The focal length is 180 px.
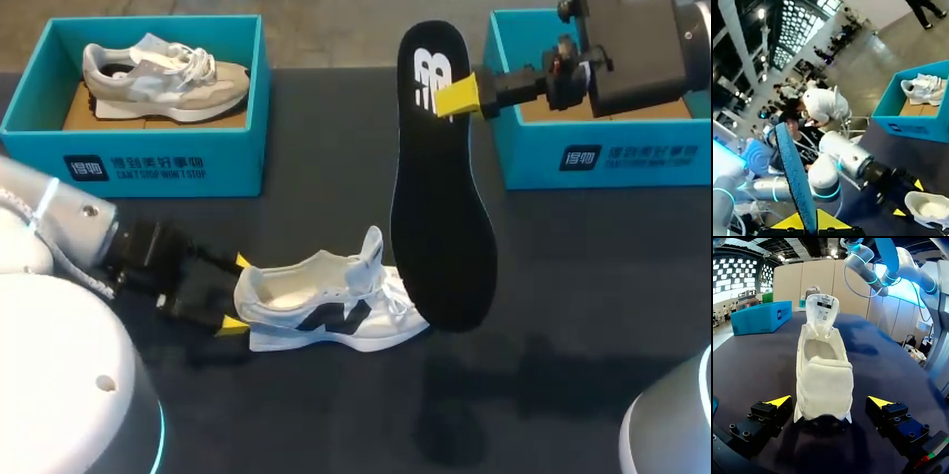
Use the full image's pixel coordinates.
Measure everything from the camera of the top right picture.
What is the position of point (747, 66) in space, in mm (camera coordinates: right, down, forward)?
(-3565, -2405, 6903)

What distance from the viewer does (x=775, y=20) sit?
21.978 feet

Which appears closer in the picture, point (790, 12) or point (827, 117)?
point (827, 117)

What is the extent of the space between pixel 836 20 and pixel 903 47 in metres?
4.106

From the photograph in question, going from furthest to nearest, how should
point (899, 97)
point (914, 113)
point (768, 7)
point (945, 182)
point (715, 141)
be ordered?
point (768, 7) → point (715, 141) → point (899, 97) → point (914, 113) → point (945, 182)

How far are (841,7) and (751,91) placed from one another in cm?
506.0

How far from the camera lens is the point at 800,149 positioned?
1.708 meters

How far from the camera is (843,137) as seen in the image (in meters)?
0.614

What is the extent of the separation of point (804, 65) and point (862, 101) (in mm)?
4352

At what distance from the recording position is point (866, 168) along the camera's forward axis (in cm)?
51.8

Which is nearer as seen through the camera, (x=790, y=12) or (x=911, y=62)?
(x=911, y=62)

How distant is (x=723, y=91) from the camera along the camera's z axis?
6446 millimetres

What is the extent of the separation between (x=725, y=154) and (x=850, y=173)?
1.595 m

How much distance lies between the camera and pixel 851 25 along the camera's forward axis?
20.568ft

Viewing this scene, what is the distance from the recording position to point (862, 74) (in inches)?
169.50

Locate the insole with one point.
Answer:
(793, 170)

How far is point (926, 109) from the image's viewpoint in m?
0.729

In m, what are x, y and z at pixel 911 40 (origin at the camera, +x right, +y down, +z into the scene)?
(1.733, -1.701, 3.215)
